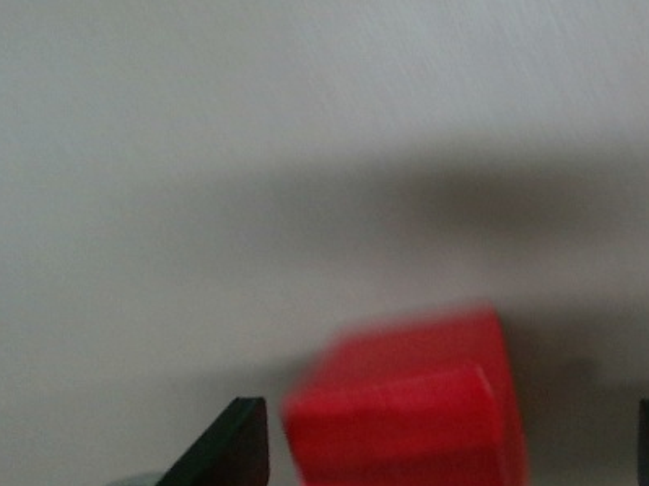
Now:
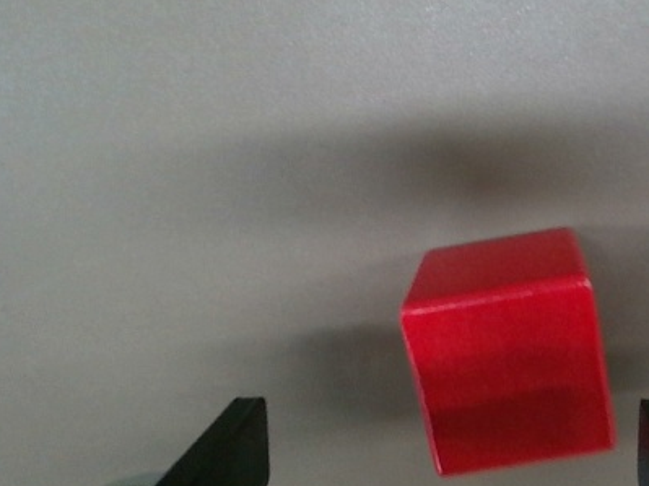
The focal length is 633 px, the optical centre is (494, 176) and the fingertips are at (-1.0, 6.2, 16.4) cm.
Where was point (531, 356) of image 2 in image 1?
[425, 453]
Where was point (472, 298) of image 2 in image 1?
[362, 388]
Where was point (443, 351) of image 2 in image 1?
[329, 445]
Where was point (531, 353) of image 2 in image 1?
[424, 449]
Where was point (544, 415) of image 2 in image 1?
out of view
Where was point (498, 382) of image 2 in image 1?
[388, 480]
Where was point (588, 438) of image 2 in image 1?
out of view
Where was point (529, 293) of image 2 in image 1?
[424, 385]
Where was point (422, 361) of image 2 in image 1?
[305, 455]
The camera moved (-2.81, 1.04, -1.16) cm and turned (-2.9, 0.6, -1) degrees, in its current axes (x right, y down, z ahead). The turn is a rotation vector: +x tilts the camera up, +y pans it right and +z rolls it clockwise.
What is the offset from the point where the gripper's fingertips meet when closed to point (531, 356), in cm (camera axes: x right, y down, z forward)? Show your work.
Match in image 1: (425, 453)
Lens distortion: small
With the camera's turn undone = (425, 453) rotated by (2.9, -0.6, 1) degrees = (415, 415)
Disparity in x = 415 - 531 = -116 px
Pixels from centre = 415 - 494 = -79 px
Depth = (focal length * move right - pixels from centre * move ahead) / disparity = (633 * (-2.81) - (-79) * (-1.16)) / (-116) = (-1778.73 - 91.64) / (-116) = -1870.37 / (-116) = 16.1 cm
Right of the camera = (x - centre x) * depth / focal length = (531 - 494) * 16.1 / 633 = 0.9 cm
Down from the camera = (y - centre y) * depth / focal length = (356 - 176) * 16.1 / 633 = 4.6 cm
Offset = (right, down, depth) - fingertips = (0.9, 4.6, 16.1) - (-1.0, 6.2, 16.4) = (1.9, -1.6, -0.3) cm
Between the fingers? maybe
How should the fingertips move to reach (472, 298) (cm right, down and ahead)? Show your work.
Match in image 1: (362, 388)
Lens distortion: small
With the camera's turn undone = (362, 388) rotated by (2.9, -0.6, 1) degrees = (354, 351)
Disparity in x = 354 - 472 = -118 px
Pixels from centre = 354 - 494 = -140 px
Depth = (focal length * move right - pixels from centre * move ahead) / disparity = (633 * (-2.81) - (-140) * (-1.16)) / (-118) = (-1778.73 - 162.4) / (-118) = -1941.13 / (-118) = 16.5 cm
Right of the camera = (x - centre x) * depth / focal length = (472 - 494) * 16.5 / 633 = -0.6 cm
Down from the camera = (y - centre y) * depth / focal length = (298 - 176) * 16.5 / 633 = 3.2 cm
Offset = (right, down, depth) - fingertips = (-0.6, 3.2, 16.5) - (-1.0, 6.2, 16.4) = (0.4, -3.0, 0.1) cm
Between the fingers? no
